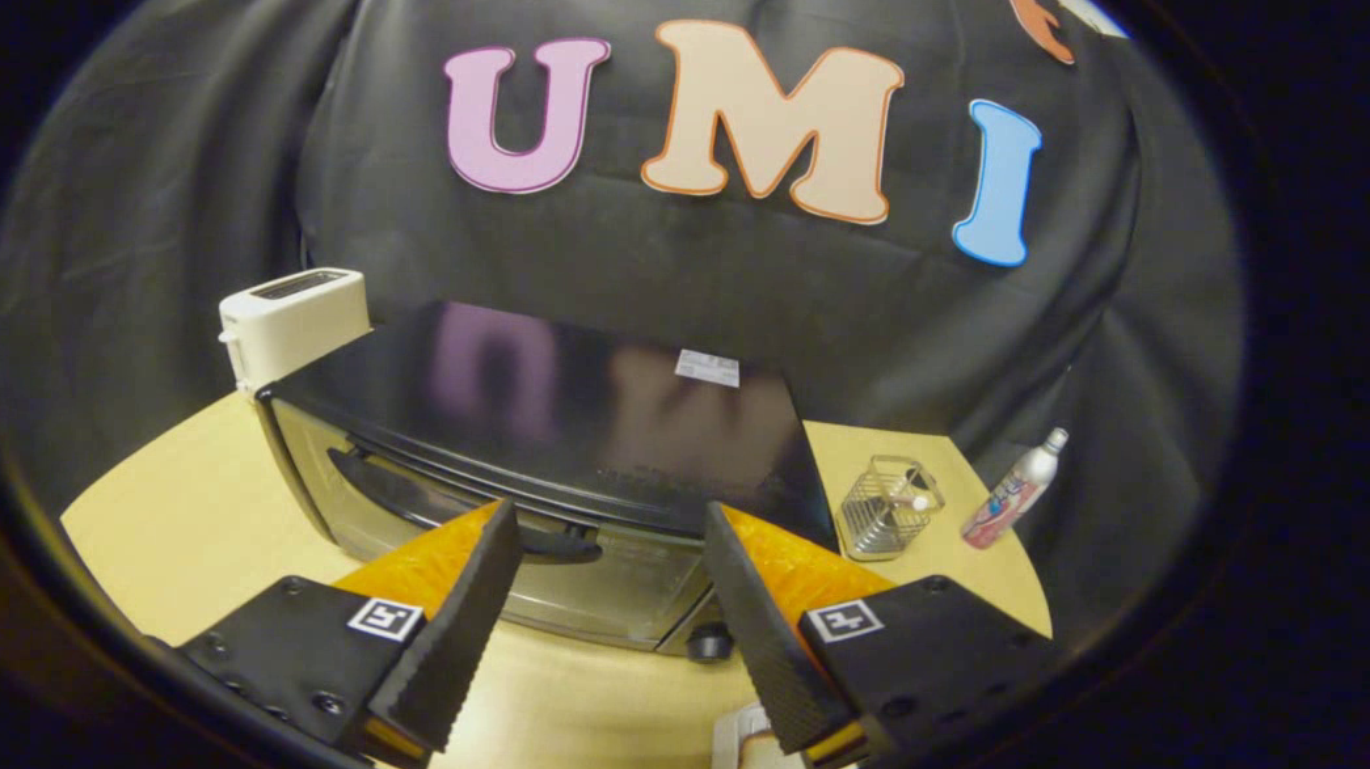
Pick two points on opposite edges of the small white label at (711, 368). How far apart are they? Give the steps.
Real span: about 5.0 cm
Endpoints: (678, 361), (739, 375)
Apparent span = sqrt((739 - 678)^2 + (375 - 361)^2) = 63 px
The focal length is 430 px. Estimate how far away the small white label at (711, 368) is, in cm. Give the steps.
Depth = focal length * real span / apparent span = 430 * 5.0 / 63 = 34.1 cm
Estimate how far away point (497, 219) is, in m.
0.679
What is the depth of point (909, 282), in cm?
54.8
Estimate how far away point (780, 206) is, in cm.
56.1
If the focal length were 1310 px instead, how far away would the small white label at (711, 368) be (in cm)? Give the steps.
Depth = focal length * real span / apparent span = 1310 * 5.0 / 63 = 104.0 cm
